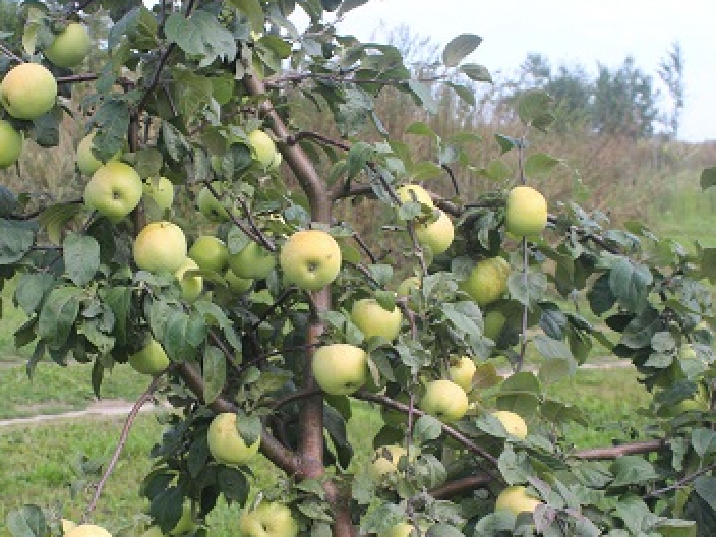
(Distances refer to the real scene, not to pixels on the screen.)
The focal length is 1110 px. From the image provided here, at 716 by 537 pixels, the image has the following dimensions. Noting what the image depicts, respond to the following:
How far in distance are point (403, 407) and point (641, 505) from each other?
0.32m

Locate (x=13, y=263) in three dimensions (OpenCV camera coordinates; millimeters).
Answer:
(-430, -7, 1364)

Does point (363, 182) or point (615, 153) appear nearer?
point (363, 182)

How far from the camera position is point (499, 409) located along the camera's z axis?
5.14 ft

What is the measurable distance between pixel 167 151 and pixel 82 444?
12.0 ft

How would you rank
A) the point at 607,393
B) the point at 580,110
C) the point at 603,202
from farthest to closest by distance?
1. the point at 580,110
2. the point at 603,202
3. the point at 607,393

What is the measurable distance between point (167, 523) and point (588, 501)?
64 cm

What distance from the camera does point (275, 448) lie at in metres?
1.57

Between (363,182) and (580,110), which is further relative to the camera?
(580,110)

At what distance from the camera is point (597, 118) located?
20.9 meters

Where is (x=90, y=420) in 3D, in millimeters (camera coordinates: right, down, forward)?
(-1319, 747, 5390)

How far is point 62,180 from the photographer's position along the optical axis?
1017 centimetres

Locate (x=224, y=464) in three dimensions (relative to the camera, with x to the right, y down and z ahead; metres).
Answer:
(-0.19, 0.28, 1.59)

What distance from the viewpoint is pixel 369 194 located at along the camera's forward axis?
1734 mm

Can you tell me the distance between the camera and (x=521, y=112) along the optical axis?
1.77 metres

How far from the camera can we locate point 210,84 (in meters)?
1.27

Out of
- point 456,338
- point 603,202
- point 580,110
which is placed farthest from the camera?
point 580,110

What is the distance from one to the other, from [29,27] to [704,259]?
1062 mm

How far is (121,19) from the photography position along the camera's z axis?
1.49m

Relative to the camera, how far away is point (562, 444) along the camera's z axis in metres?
1.70

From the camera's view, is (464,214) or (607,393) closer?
(464,214)

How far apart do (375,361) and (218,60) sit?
458 millimetres

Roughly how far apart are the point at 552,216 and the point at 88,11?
0.77m
